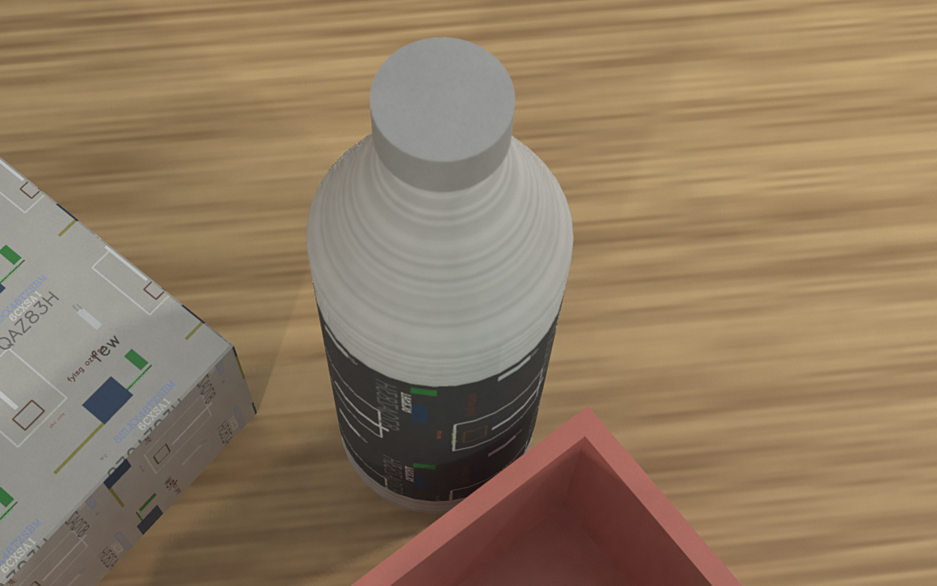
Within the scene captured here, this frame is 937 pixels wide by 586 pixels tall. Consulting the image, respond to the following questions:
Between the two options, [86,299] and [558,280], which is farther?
[86,299]

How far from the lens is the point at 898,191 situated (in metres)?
0.511

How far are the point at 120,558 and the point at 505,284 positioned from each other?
0.196 meters

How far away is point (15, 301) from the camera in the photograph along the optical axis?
41.5cm

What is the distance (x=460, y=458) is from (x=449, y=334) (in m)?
0.090

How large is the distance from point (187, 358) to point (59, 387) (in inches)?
1.48

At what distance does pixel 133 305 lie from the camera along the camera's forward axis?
416 millimetres

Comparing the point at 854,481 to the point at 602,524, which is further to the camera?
the point at 854,481

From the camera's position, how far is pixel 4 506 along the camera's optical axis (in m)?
0.390

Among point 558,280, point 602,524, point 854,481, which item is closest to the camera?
point 558,280

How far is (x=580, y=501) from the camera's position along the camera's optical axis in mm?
435

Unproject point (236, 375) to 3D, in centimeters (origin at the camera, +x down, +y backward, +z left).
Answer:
(2.6, -43.0, 7.2)

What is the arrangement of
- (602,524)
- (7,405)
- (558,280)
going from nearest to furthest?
1. (558,280)
2. (7,405)
3. (602,524)

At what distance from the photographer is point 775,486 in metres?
0.463

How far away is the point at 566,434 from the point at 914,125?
0.720ft

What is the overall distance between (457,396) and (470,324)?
0.037 metres

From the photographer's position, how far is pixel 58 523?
38.8cm

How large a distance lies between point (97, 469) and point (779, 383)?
230mm

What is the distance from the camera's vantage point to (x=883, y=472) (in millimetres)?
466

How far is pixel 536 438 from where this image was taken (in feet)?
1.535

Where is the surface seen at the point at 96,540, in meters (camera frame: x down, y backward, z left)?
(0.075, -0.419, 0.113)

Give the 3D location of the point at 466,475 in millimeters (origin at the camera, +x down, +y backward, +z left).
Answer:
(56, -421, 1)
